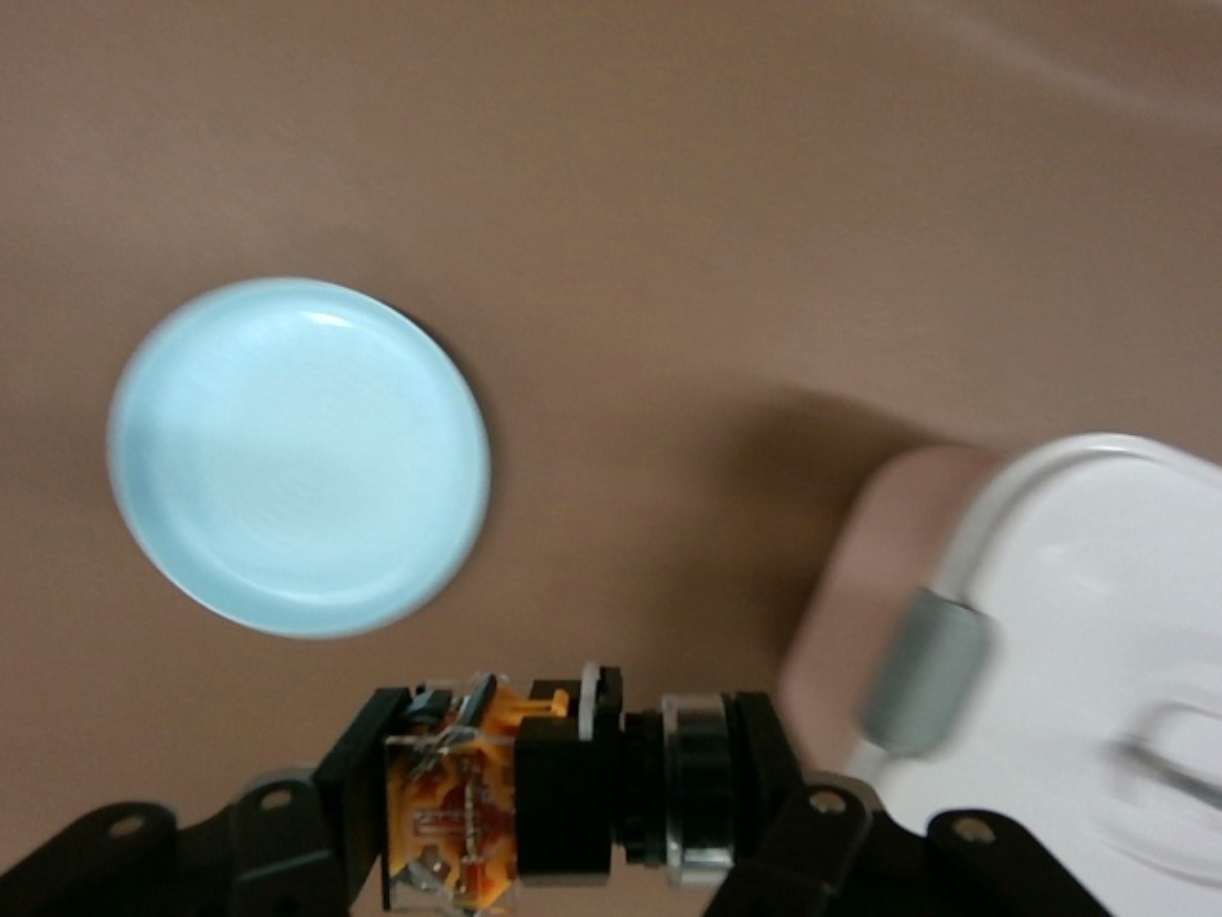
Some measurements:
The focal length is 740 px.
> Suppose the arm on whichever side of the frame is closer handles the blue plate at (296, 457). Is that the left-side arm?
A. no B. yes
B
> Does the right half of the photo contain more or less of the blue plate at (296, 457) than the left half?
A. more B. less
B
